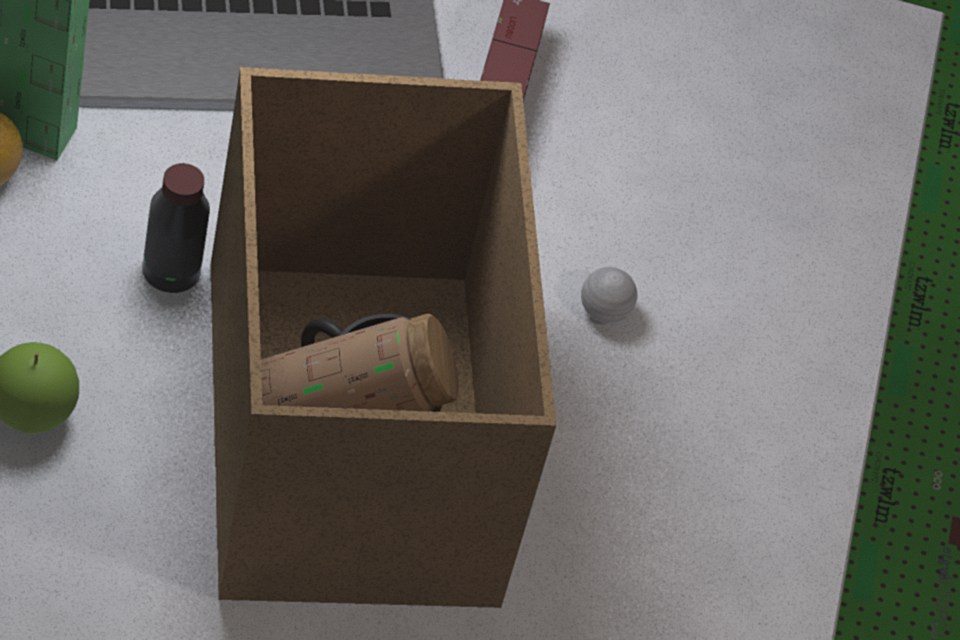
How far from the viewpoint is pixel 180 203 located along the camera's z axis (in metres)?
2.357

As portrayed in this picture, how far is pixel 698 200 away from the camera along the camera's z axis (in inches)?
101.09

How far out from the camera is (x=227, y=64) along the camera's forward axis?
2560 millimetres

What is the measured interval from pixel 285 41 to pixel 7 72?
25.4 centimetres

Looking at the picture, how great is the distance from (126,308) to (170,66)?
235 millimetres

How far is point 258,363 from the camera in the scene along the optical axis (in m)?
2.123

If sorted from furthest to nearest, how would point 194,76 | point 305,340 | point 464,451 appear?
point 194,76 → point 305,340 → point 464,451

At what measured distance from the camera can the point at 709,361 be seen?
2469 mm

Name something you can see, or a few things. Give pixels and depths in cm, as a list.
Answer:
- bottle (176, 230): 237.0 cm
- jar (368, 369): 220.1 cm

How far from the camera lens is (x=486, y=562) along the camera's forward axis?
2.254 m

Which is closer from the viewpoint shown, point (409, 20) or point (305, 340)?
point (305, 340)

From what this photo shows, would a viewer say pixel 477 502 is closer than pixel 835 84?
Yes

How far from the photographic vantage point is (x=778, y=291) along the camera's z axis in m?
2.523

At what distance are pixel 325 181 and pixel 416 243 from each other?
10.1 cm

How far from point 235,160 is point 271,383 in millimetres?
170

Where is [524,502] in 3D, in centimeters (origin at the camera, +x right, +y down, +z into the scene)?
(3.0, 12.3, 219.9)

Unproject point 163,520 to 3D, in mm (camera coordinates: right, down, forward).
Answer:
(-223, 142, 2301)

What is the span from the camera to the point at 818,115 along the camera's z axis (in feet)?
8.679
